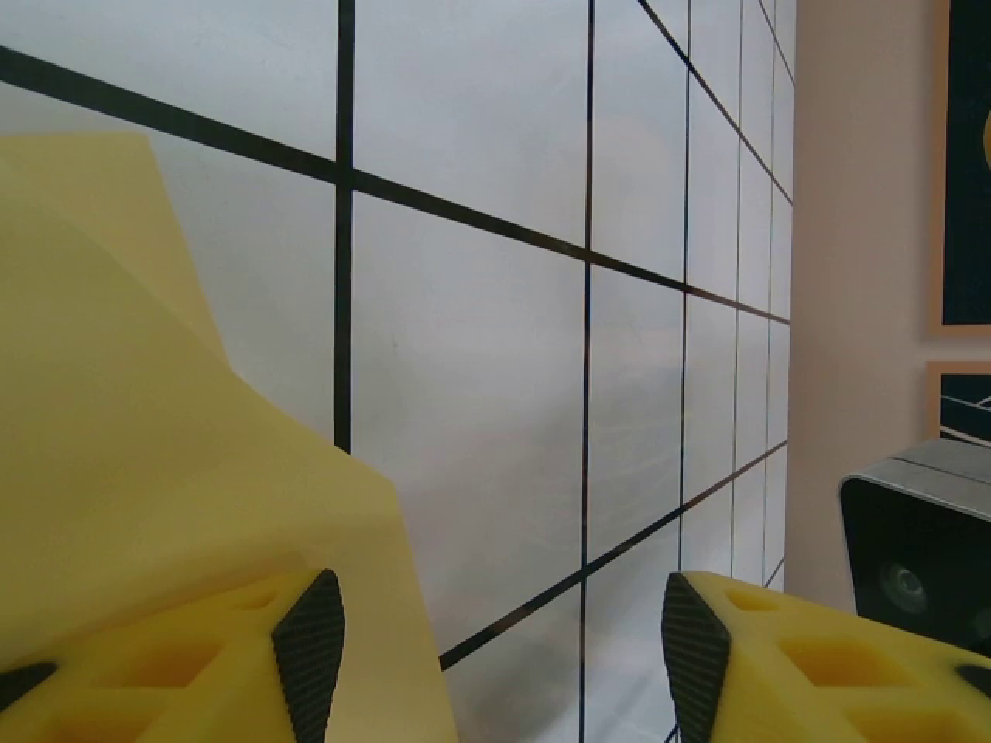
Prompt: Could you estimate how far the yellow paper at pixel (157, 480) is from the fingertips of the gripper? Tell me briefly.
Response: The fingertips are 0.052 m from the yellow paper at pixel (157, 480).

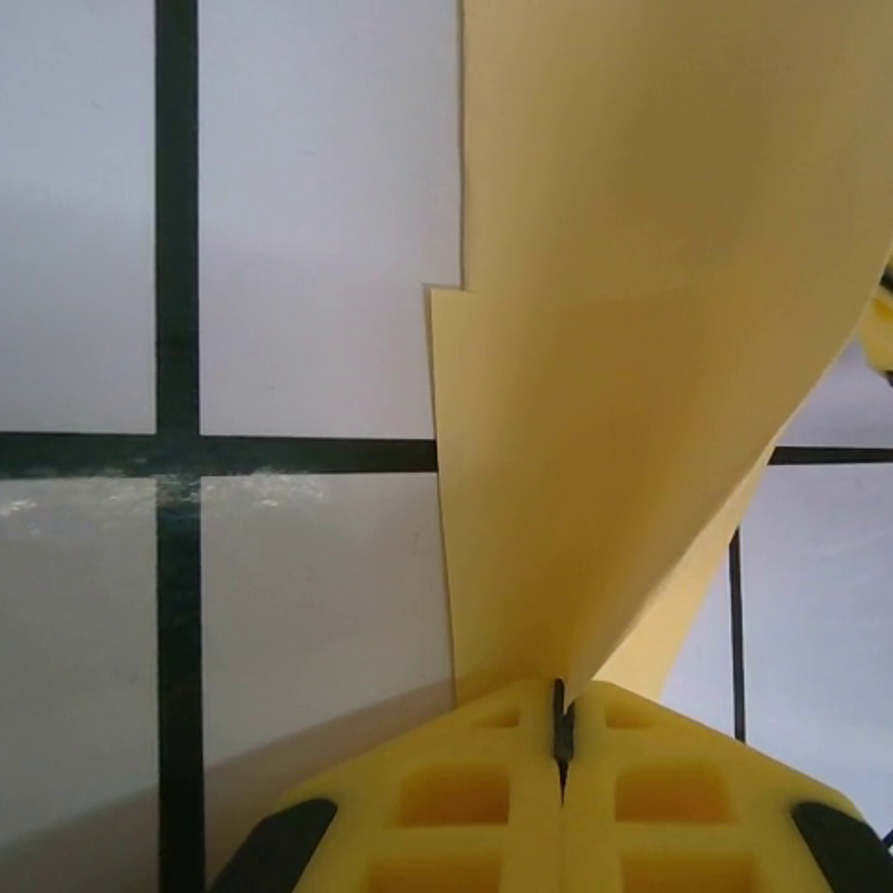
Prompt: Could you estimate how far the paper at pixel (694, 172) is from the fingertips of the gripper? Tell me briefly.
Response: The fingertips are 0.071 m from the paper at pixel (694, 172).

